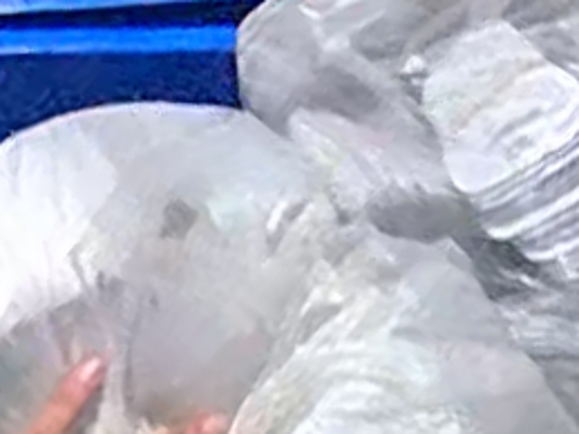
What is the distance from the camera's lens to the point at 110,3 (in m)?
0.853

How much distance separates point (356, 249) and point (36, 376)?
145 millimetres

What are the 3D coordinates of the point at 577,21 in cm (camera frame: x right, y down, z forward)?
(12.7, -8.6, 60.1)

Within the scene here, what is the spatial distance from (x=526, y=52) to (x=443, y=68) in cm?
4.0

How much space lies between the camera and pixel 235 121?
2.209ft

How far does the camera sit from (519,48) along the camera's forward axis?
61.2 cm

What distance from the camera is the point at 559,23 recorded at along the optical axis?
613 mm

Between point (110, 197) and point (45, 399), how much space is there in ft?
0.297

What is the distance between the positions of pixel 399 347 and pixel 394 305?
2.3 centimetres

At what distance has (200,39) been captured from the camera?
809mm

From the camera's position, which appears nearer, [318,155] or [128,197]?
[128,197]

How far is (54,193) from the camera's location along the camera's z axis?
586 mm

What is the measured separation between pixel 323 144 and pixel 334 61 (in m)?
0.040

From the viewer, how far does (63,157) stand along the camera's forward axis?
602mm

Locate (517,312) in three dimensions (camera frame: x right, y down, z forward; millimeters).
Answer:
(96, 40, 578)

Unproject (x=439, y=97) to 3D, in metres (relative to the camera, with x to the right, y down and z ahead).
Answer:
(0.068, -0.055, 0.623)

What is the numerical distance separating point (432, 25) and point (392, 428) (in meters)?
0.236

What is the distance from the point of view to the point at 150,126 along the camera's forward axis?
2.094 feet

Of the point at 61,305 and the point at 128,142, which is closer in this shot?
the point at 61,305

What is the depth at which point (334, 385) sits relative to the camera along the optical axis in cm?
50.0
